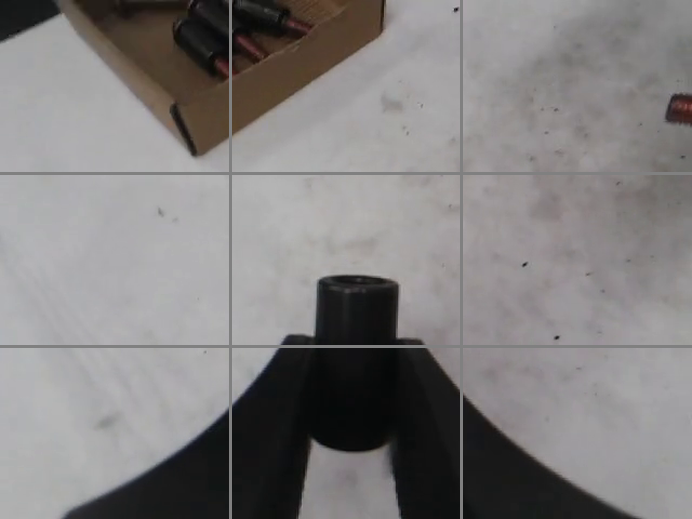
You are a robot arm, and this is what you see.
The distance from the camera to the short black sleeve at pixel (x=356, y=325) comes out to 11.2 cm.
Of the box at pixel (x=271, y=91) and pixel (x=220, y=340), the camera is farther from the box at pixel (x=271, y=91).
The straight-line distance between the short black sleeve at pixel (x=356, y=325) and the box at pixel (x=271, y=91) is 22.6 cm.
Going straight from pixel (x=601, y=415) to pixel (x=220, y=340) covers 16.9 cm.
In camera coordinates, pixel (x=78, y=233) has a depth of 28.4 cm.
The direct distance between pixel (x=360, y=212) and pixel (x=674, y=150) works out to 17.2 cm.
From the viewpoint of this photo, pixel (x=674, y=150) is 28.9 cm away.
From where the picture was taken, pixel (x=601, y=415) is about 22.3 cm away.
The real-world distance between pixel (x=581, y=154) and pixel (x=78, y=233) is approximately 27.2 cm.
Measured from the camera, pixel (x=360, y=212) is 28.0 cm away.
